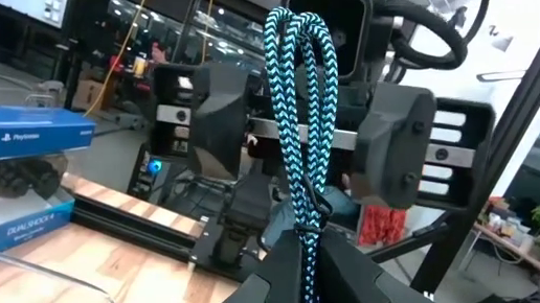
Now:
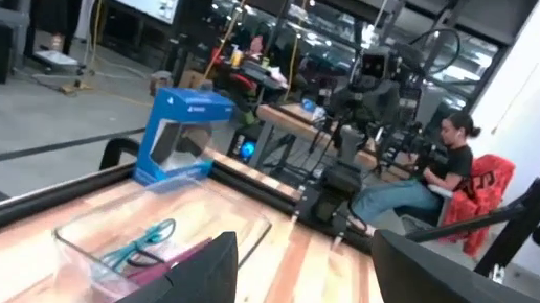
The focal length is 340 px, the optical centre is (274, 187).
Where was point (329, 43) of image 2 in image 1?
[241, 51]
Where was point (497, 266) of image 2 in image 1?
[427, 293]
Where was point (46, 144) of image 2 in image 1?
out of view
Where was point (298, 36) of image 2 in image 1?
[209, 44]
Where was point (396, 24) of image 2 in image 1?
hidden
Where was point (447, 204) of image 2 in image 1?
[364, 208]
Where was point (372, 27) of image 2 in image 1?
hidden
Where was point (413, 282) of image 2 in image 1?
on the gripper
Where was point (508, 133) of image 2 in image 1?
hidden
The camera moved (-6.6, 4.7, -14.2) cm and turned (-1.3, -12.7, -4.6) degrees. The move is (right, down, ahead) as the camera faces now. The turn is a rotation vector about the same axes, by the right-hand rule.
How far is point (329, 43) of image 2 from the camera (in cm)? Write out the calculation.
In image 1: (241, 51)
Lens distortion: small
Without the rotation = (241, 51) rotated by (1.3, 12.7, 4.6) degrees = (328, 42)
Parallax in x = 328 − 329 = -1 px, too small to triangulate
Depth by eye ≈ 427.8 cm
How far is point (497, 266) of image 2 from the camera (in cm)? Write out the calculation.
In image 1: (427, 293)
Lens distortion: small
Without the rotation = (427, 293) rotated by (1.3, 12.7, 4.6) degrees = (517, 315)
Parallax in y = 315 − 266 = 49 px
Pixels from centre = 315 − 187 = 128 px
Depth = (focal length × move down − pixels from centre × move ahead) ÷ parallax = (340 × 4.7 − 128 × (-14.2)) ÷ 49 = (1598 − (-1817.6)) ÷ 49 = 3415.6 ÷ 49 = 69.7 cm
